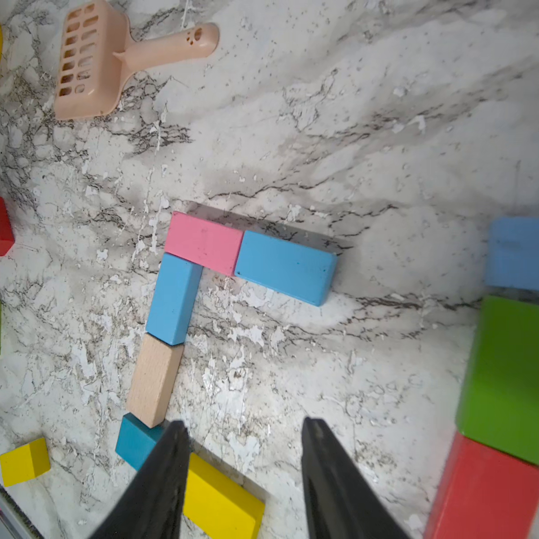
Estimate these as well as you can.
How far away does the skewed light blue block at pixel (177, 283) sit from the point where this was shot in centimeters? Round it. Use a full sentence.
The depth at the skewed light blue block at pixel (177, 283) is 21 cm.
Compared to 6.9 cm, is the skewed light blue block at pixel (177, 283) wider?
Nope
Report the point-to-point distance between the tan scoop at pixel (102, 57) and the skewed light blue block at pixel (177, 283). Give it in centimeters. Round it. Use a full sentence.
The tan scoop at pixel (102, 57) and the skewed light blue block at pixel (177, 283) are 19 cm apart.
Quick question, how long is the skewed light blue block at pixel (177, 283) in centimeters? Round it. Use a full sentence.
The estimated length of the skewed light blue block at pixel (177, 283) is 6 cm.
